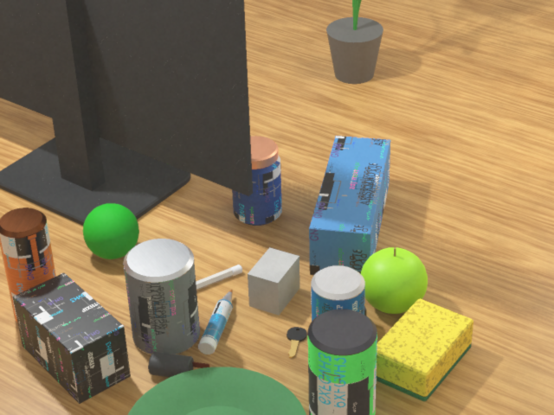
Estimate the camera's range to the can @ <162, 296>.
Seen from the camera, the can @ <162, 296> lies at a depth of 1.24 metres.
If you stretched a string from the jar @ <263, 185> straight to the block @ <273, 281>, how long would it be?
From the jar @ <263, 185> to the block @ <273, 281> it is 0.17 metres.
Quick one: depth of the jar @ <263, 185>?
The jar @ <263, 185> has a depth from the camera of 1.44 metres.
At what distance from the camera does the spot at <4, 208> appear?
The spot at <4, 208> appears at a camera distance of 1.53 metres.
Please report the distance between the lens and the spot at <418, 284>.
From where the picture was taken, the spot at <418, 284> is about 1.30 metres away.
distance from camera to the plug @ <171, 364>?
From the viewpoint of this photo, the plug @ <171, 364> is 1.25 metres away.
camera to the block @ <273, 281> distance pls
The range from the camera to the block @ <273, 281> is 1.32 metres.
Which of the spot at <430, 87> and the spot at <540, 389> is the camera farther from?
From the camera's viewpoint, the farther of the spot at <430, 87> and the spot at <540, 389> is the spot at <430, 87>.
